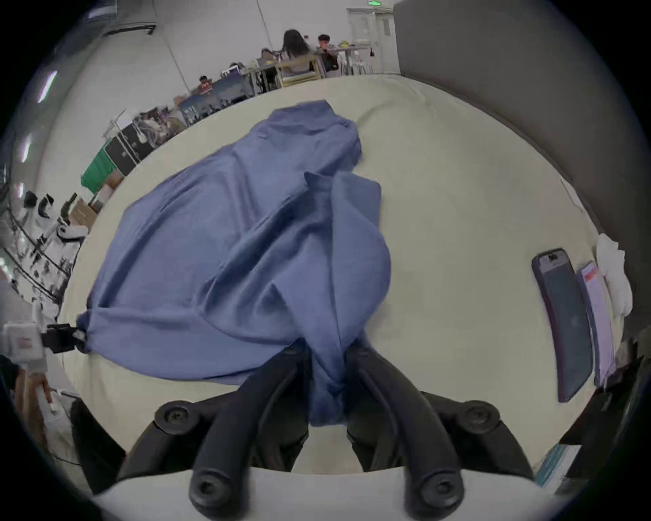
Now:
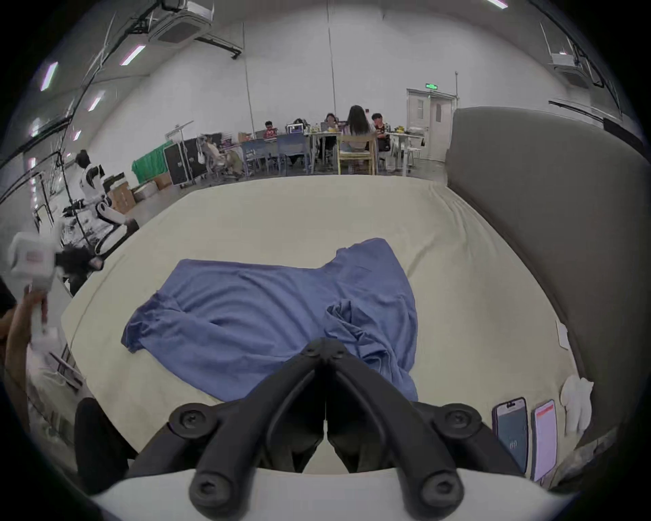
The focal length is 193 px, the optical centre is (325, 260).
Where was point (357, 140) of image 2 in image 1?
[298, 63]
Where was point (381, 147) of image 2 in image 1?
[328, 67]
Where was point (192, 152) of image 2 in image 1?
[131, 136]
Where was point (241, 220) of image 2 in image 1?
[176, 156]
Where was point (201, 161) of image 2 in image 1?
[143, 139]
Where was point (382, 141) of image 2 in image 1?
[329, 61]
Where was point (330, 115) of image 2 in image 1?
[265, 50]
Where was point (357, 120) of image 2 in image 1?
[294, 44]
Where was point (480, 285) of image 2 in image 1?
[456, 131]
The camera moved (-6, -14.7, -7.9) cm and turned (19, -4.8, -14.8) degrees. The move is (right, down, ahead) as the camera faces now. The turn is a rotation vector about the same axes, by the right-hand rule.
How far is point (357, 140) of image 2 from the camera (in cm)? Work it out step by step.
Match in image 1: (298, 63)
Lens distortion: too large to triangulate
Depth by eye ≈ 237.2 cm
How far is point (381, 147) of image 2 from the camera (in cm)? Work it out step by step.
Match in image 1: (328, 67)
Lens distortion: too large to triangulate
Depth by eye ≈ 345.1 cm
